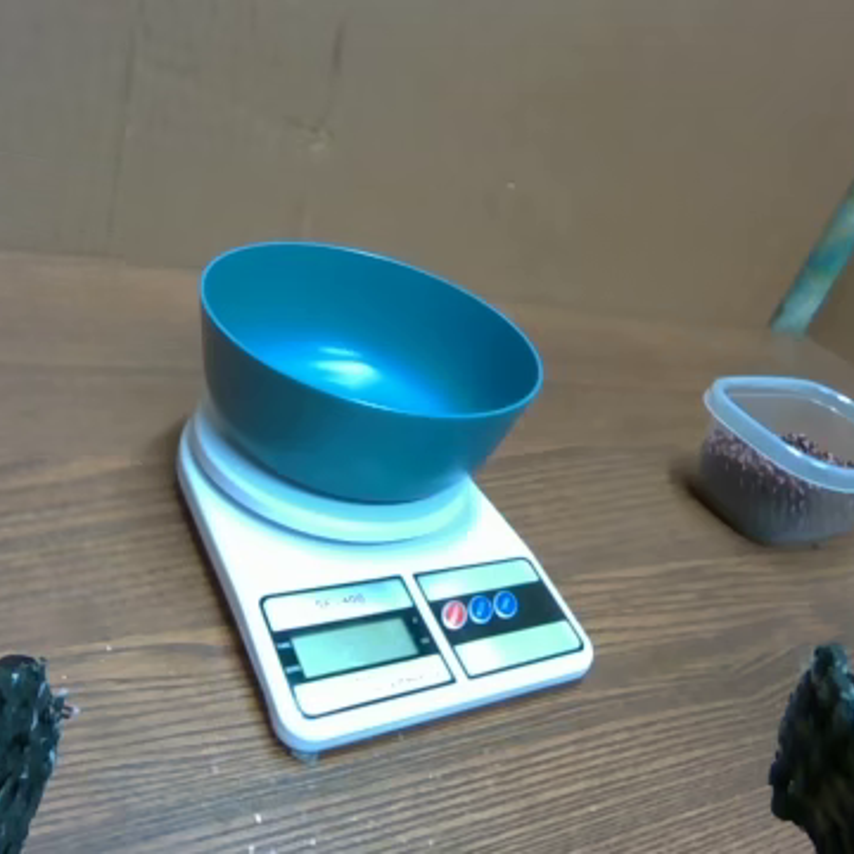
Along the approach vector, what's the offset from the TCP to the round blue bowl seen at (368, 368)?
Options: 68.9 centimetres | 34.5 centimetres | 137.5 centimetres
34.5 centimetres

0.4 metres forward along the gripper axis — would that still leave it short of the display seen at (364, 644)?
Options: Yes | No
No

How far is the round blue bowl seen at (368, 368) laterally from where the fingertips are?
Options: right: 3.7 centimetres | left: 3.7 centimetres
left: 3.7 centimetres

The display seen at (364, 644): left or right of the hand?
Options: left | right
left

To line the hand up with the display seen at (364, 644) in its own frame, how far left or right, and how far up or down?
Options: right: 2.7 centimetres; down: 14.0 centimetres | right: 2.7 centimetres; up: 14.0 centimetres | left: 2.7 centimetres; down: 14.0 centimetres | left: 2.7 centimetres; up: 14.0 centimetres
left: 2.7 centimetres; down: 14.0 centimetres

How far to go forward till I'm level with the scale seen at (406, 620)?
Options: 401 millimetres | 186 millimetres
186 millimetres

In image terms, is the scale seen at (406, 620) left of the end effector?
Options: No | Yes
Yes

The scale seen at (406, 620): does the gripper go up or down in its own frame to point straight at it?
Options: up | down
down

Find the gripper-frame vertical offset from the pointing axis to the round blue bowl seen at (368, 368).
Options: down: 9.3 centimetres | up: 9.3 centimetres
down: 9.3 centimetres

